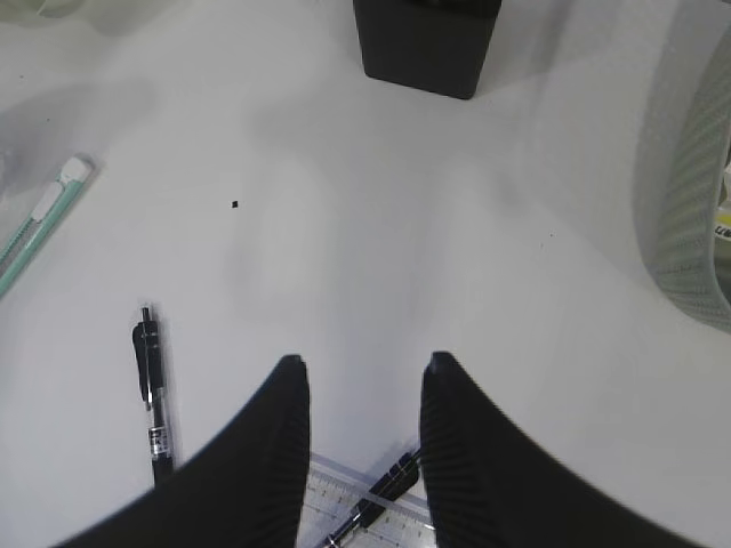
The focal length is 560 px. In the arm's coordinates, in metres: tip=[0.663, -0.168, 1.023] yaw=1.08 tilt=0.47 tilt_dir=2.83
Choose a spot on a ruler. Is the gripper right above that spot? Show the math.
Ruler: at (334, 491)
Spot straight below the gripper: (388, 303)
Offset right in the image ≈ -0.033 m
Offset up in the image ≈ -0.114 m
Image right, in the arm's axes = (cos(yaw), sin(yaw)) = (cos(1.08), sin(1.08)) = (0.471, 0.882)
Image up, in the arm's axes = (-sin(yaw), cos(yaw)) = (-0.882, 0.471)
Move = offset right * image right + offset up * image up = -0.033 * (0.471, 0.882) + (-0.114) * (-0.882, 0.471) = (0.085, -0.083) m
Target = tip + move = (0.663, -0.168) + (0.085, -0.083) = (0.748, -0.251) m
Distance to move = sqrt(0.085^2 + (-0.083)^2) = 0.119 m
Lined up (within 0.02 m)? 0.119 >= 0.02, so no
